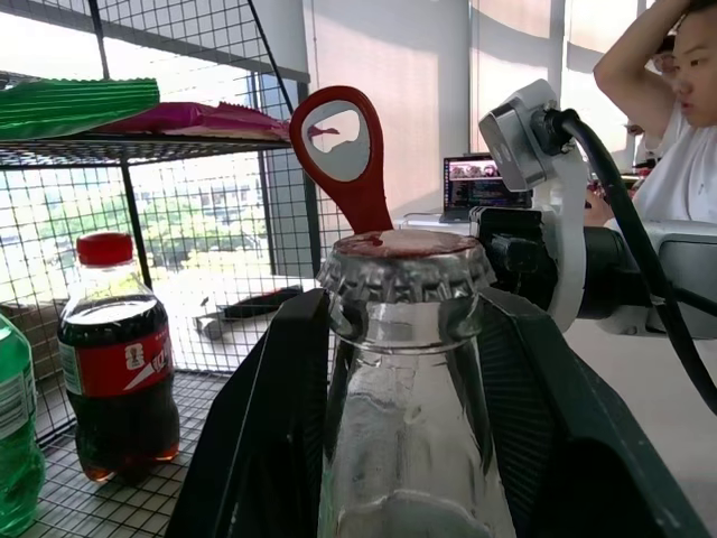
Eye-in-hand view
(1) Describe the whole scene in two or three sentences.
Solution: A clear glass bottle with a crimped metal cap sits between black gripper jaws, with a red-handled tool behind it. On the left is a black wire rack with a dark drink bottle, a green bottle and shiny packets on its upper shelf. On the right are robot hardware with a black cable, an open laptop and people in the background.
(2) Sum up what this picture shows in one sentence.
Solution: A close view of a capped clear glass bottle between black gripper jaws, beside a wire rack holding drinks and packets in a bright room.
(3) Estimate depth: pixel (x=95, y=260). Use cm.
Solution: 25.1
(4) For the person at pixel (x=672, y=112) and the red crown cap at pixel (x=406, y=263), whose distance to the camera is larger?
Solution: person
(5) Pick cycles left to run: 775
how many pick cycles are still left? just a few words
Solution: 775 pick cycles
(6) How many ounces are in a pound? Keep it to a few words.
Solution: 16 ounces
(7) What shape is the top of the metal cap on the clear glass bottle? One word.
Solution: round
